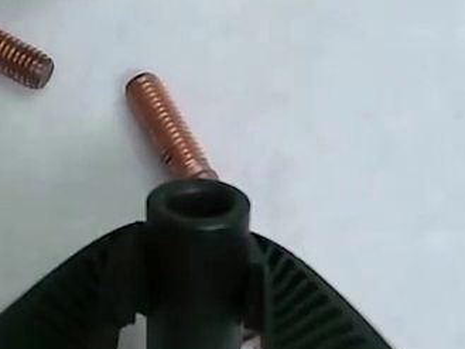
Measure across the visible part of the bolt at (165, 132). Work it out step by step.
Physical span ~ 1.0 cm
Opposite edges: (150, 142), (186, 121)
Span in pixels = sqrt((186 - 150)**2 + (142 - 121)**2) = 42 px
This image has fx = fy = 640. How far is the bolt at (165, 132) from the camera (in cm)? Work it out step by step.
Depth = focal length * physical span / span in pixels = 640 * 1.0 / 42 = 15.2 cm
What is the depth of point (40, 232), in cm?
15.4
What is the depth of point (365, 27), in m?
0.168
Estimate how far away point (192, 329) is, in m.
0.123
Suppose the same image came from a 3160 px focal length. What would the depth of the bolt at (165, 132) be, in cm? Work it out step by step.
Depth = focal length * physical span / span in pixels = 3160 * 1.0 / 42 = 75.2 cm
